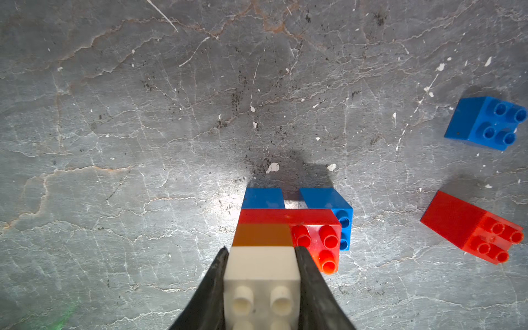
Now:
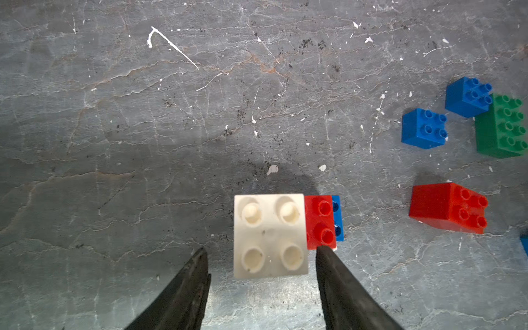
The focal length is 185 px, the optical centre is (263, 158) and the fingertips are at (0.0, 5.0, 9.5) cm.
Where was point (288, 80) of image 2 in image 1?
[302, 45]
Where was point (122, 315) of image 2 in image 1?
[148, 276]
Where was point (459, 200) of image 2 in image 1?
[486, 233]
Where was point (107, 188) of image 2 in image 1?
[108, 182]
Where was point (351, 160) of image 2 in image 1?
[369, 159]
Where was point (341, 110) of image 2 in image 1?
[372, 91]
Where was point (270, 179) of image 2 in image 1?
[269, 178]
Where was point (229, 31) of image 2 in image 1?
out of view
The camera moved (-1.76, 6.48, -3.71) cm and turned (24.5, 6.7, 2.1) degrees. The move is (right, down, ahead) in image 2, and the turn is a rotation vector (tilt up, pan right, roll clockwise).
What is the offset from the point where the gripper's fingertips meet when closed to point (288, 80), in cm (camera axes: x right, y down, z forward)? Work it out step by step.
In image 1: (302, 45)
Lens distortion: small
Corrected for the turn = (302, 45) rotated by (-24.5, -6.7, -2.1) degrees = (274, 136)
Disparity in y = 136 − 80 = 56 px
Pixels from centre = 136 − 158 = -22 px
Depth = (focal length × move down − pixels from centre × move ahead) / disparity = (185 × 6.48 − (-22) × (-3.71)) / 56 = (1198.8 − 81.62) / 56 = 1117.18 / 56 = 19.9 cm
Right of the camera ≈ 2.7 cm
Down from the camera ≈ -7.8 cm
Offset = (right, down, depth) − fingertips = (2.7, -7.8, 19.9) − (0.0, 5.0, 9.5) = (2.7, -12.8, 10.4) cm
Between the fingers? no
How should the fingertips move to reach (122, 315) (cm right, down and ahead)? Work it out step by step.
In image 1: (148, 276)
Lens distortion: small
Corrected for the turn = (148, 276) rotated by (-24.5, -6.7, -2.1) degrees = (39, 486)
Disparity in y = 486 − 315 = 171 px
Pixels from centre = 486 − 158 = 328 px
Depth = (focal length × move down − pixels from centre × move ahead) / disparity = (185 × 6.48 − 328 × (-3.71)) / 171 = (1198.8 − (-1216.88)) / 171 = 2415.68 / 171 = 14.1 cm
Right of the camera ≈ -10.7 cm
Down from the camera ≈ 11.2 cm
Offset = (right, down, depth) − fingertips = (-10.7, 11.2, 14.1) − (0.0, 5.0, 9.5) = (-10.7, 6.2, 4.6) cm
Between the fingers? no
